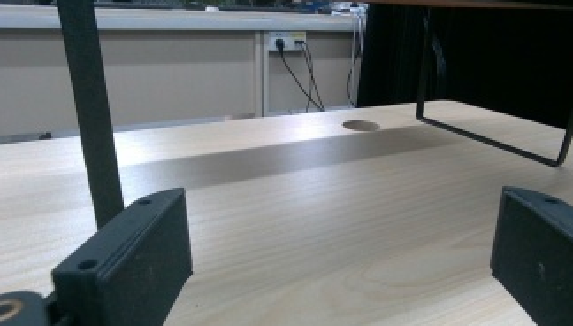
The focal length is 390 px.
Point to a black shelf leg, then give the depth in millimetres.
<89, 100>, 204 mm
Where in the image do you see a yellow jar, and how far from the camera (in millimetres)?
I don't see the yellow jar anywhere in the frame.
